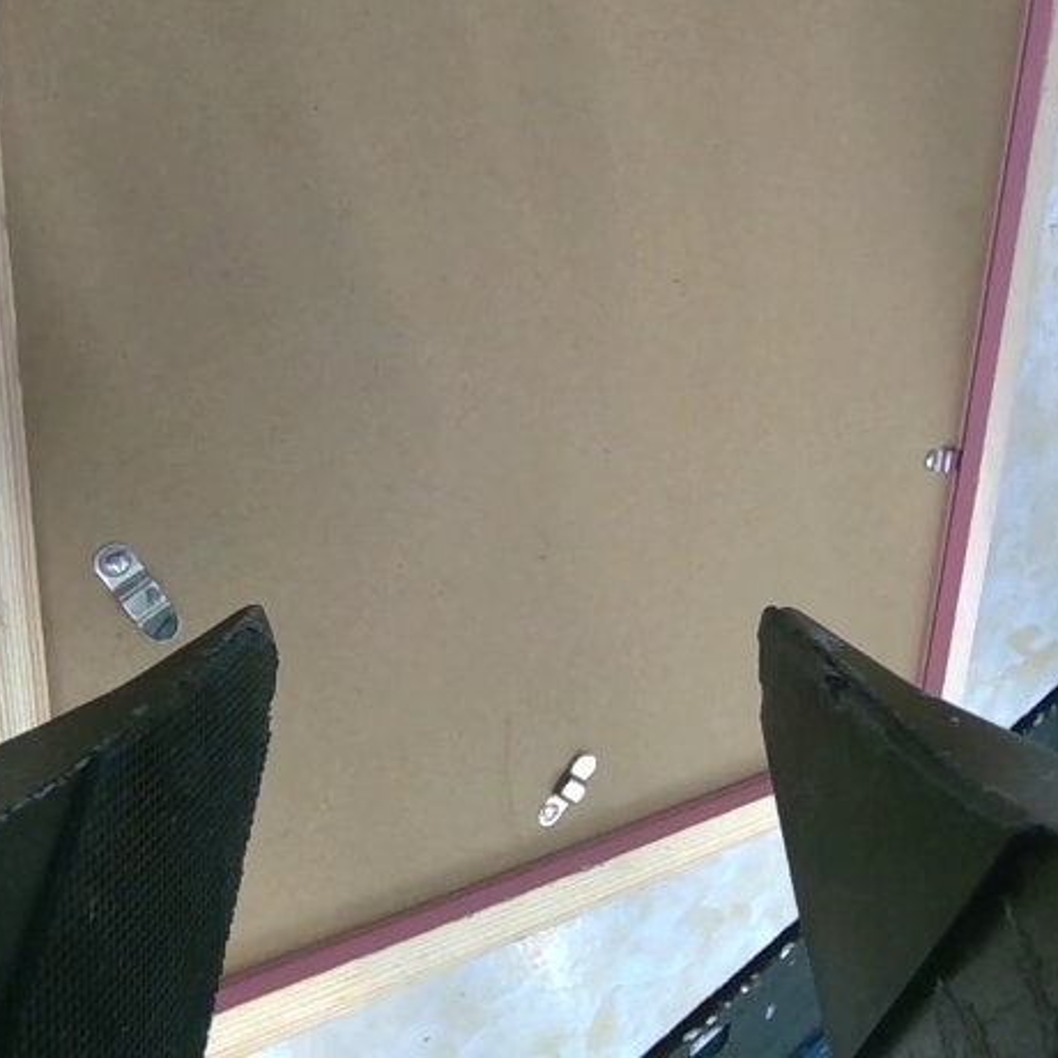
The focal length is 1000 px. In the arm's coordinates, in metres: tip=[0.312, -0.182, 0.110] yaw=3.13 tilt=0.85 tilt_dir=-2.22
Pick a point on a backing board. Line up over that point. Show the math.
Backing board: at (497, 235)
Spot straight below the gripper: (284, 514)
Offset right in the picture ≈ 0.056 m
Offset up in the picture ≈ 0.063 m
Picture right, in the arm's axes = (cos(yaw), sin(yaw)) = (cos(3.13), sin(3.13)) = (-1.000, 0.012)
Picture up, in the arm's axes = (-sin(yaw), cos(yaw)) = (-0.012, -1.000)
Move = offset right * picture right + offset up * picture up = 0.056 * (-1.000, 0.012) + 0.063 * (-0.012, -1.000) = (-0.057, -0.062) m
Goal = tip + move = (0.312, -0.182) + (-0.057, -0.062) = (0.255, -0.244) m
Length of the move = sqrt((-0.057)^2 + (-0.062)^2) = 0.084 m
Lined up to begin with (within 0.02 m)? 0.084 >= 0.02, so no
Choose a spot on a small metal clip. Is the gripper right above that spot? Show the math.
Small metal clip: at (139, 592)
Spot straight below the gripper: (284, 514)
Offset right in the picture ≈ -0.033 m
Offset up in the picture ≈ -0.013 m
Picture right, in the arm's axes = (cos(yaw), sin(yaw)) = (cos(3.13), sin(3.13)) = (-1.000, 0.012)
Picture up, in the arm's axes = (-sin(yaw), cos(yaw)) = (-0.012, -1.000)
Move = offset right * picture right + offset up * picture up = -0.033 * (-1.000, 0.012) + (-0.013) * (-0.012, -1.000) = (0.033, 0.013) m
Goal = tip + move = (0.312, -0.182) + (0.033, 0.013) = (0.345, -0.169) m
Length of the move = sqrt(0.033^2 + 0.013^2) = 0.035 m
Lined up (within 0.02 m)? 0.035 >= 0.02, so no
